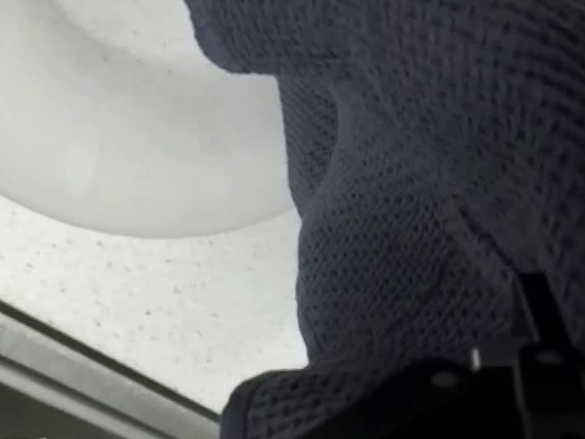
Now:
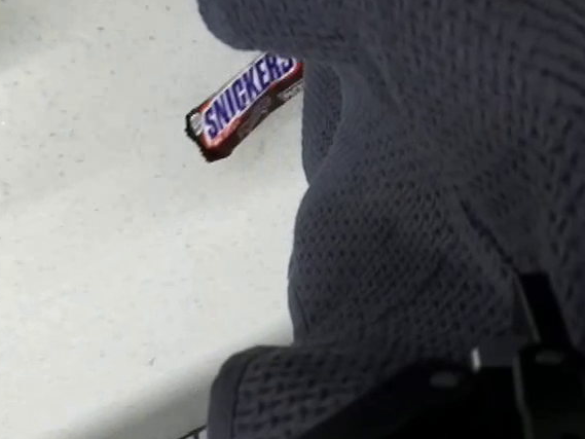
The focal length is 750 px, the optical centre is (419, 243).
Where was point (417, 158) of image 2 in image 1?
moved
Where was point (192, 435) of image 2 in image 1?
out of view
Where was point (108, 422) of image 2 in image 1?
hidden
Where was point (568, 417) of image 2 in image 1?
on the gripper
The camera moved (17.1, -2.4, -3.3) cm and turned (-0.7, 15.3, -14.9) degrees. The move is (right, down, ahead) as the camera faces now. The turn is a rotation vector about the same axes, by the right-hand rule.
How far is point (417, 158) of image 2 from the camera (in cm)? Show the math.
In image 1: it moved, so can't triangulate
Depth by eye ~ 17.9 cm
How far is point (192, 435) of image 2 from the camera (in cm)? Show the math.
In image 1: out of view, so can't triangulate
Depth by eye ~ 69.1 cm
